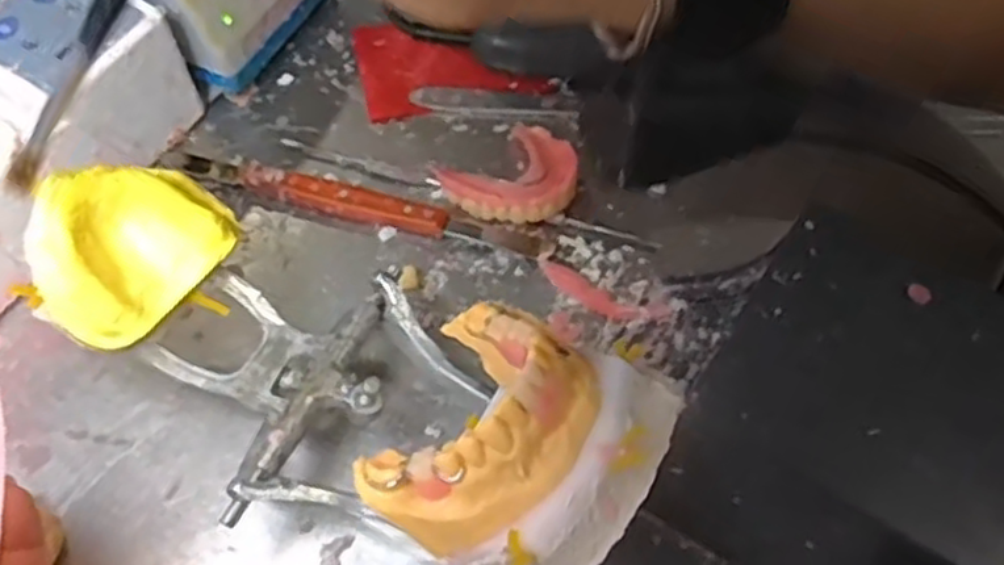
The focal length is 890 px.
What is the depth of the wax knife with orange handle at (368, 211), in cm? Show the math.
Opposite edges: (184, 160), (550, 252)
True size ~ 15.4 cm
Apparent size = sqrt((550 - 184)**2 + (252 - 160)**2) = 377 px
Depth = focal length * true size / apparent size = 890 * 15.4 / 377 = 36.4 cm
